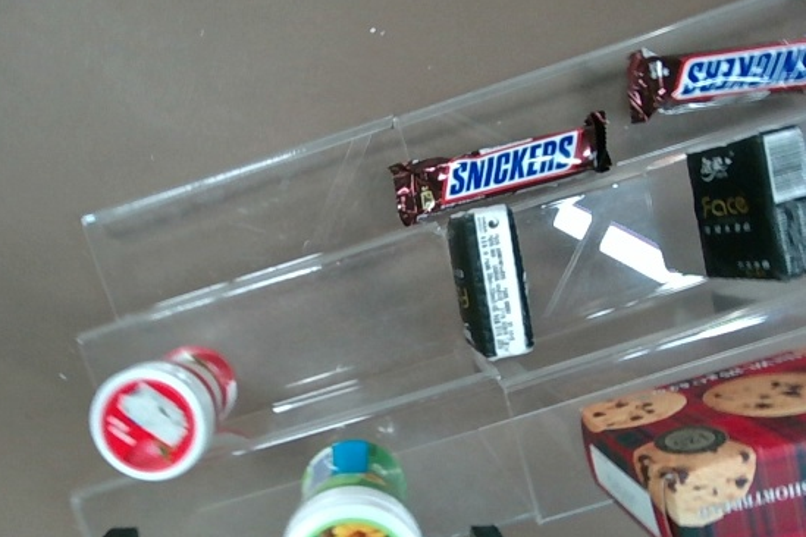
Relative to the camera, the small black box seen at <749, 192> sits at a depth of 27.9 centimeters.
